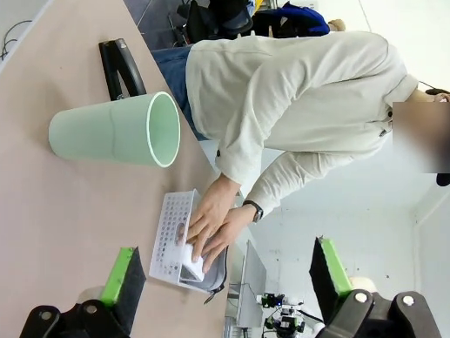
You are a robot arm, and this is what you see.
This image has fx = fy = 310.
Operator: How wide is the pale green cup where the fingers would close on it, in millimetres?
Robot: 69
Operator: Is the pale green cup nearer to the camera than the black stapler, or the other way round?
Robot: pale green cup
